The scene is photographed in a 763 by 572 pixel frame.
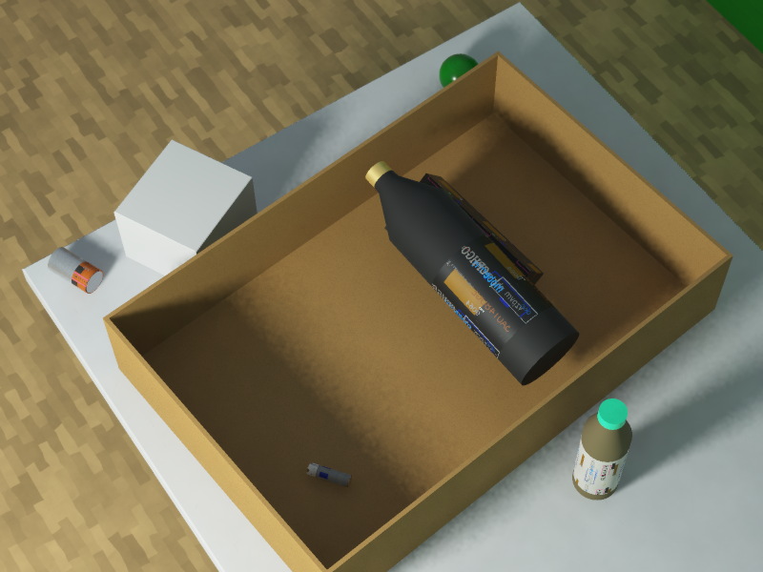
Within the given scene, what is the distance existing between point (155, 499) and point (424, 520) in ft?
2.826

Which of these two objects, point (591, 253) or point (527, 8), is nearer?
point (591, 253)

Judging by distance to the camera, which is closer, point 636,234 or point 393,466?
point 393,466

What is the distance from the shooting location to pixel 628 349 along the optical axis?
67.96 inches

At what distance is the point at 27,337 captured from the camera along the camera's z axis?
256.2 centimetres

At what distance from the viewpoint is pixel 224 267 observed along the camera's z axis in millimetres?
1814

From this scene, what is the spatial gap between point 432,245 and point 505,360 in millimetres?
156

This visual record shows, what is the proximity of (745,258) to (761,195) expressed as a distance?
0.846 meters

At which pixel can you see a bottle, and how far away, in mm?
(473, 275), 1727 mm

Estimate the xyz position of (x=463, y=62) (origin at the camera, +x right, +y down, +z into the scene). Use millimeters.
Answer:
(107, -291, 1990)

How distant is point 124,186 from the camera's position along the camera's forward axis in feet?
8.934

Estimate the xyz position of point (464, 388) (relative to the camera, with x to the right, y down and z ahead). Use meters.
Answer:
(0.098, 0.121, 1.799)

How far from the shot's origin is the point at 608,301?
186.0cm

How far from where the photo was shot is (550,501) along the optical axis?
172.6 centimetres

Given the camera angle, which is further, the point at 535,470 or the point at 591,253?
the point at 591,253

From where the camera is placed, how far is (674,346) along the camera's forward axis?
1.830m

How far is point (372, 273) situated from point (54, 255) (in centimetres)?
38.8

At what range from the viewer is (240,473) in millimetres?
1616
